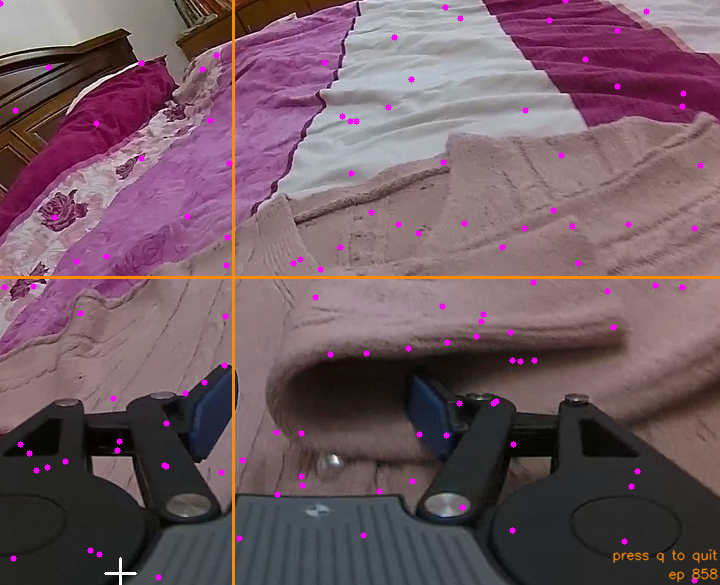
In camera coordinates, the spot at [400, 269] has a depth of 225 mm.
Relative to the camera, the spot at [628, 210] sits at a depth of 195 mm.
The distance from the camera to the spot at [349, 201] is 326 mm.
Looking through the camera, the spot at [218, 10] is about 2167 mm away.
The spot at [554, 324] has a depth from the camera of 152 mm.
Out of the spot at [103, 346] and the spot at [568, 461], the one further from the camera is the spot at [103, 346].
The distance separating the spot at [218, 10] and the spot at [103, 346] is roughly 2626 mm.
